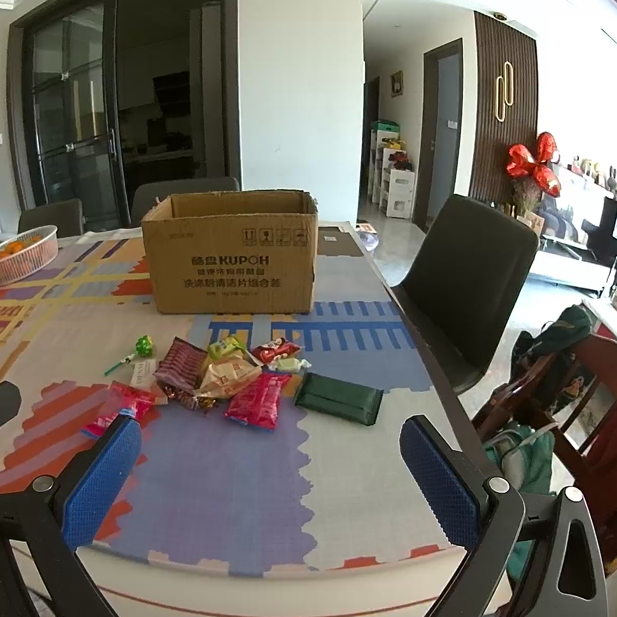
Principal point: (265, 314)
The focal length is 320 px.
How many cm is the dark green packet from the camera along each axis? The axes are x right, y down, z forward; give signed x, y, z.

(5.2, 7.4, 31.8)

